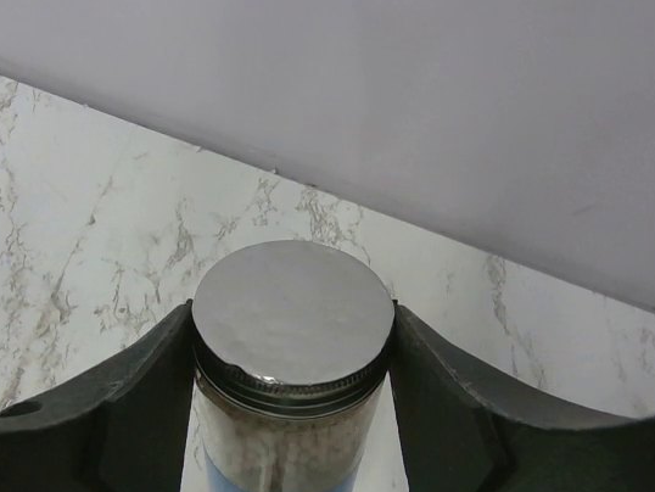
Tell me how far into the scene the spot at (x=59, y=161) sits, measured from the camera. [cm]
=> Estimated at 35.4 cm.
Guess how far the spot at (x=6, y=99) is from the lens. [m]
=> It's roughly 0.360 m from the lens.
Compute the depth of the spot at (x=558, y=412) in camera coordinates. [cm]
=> Depth: 7.1 cm.
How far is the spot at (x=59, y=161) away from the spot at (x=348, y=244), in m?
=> It comes to 0.235 m.
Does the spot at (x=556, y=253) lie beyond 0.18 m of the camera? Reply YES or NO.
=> YES
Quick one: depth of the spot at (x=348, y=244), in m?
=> Around 0.390 m.
